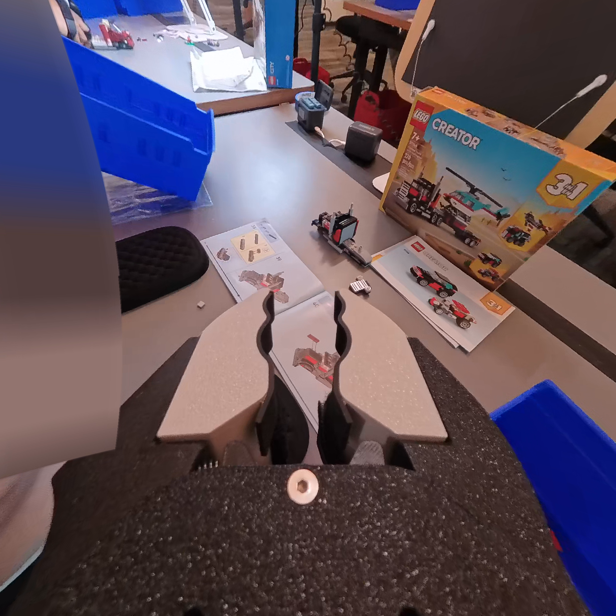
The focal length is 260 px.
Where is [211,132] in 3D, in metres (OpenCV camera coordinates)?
(-0.171, -0.311, 0.460)

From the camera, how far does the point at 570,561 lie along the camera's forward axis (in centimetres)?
24.0

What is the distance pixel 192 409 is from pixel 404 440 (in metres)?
0.05

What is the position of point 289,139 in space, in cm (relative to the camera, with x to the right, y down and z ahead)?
(-4.8, -43.0, 66.0)

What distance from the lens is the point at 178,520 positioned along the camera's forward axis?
4.5cm

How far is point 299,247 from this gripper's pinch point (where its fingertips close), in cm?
32.2

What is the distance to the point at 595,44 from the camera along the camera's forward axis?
0.998 feet

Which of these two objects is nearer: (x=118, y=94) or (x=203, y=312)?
(x=203, y=312)

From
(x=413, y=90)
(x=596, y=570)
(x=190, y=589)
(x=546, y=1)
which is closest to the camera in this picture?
(x=190, y=589)

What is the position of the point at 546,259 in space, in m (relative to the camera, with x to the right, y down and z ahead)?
(0.443, -0.090, 0.481)

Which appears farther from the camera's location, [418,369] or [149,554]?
[418,369]

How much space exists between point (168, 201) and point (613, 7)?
65.0cm

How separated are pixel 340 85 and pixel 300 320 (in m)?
3.64

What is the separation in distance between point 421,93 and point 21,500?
662mm

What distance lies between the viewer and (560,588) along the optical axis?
0.04 meters

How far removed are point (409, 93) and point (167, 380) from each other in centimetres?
61.0

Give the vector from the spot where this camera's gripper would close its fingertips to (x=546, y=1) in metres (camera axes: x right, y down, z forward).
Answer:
(0.298, -0.373, 0.177)

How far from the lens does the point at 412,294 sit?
1.338ft

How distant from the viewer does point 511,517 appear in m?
0.05

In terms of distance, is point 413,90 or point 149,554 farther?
point 413,90

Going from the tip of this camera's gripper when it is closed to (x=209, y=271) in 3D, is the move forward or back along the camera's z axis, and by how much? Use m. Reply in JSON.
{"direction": "forward", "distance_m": 0.262}

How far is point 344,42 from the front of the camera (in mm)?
3784

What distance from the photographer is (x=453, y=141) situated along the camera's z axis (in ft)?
1.18

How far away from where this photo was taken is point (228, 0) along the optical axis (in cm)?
394.2

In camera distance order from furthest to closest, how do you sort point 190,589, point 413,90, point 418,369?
point 413,90 → point 418,369 → point 190,589

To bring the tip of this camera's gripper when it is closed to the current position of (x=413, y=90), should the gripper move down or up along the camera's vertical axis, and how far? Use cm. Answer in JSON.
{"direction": "up", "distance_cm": 37.5}

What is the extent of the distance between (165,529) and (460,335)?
40.7cm
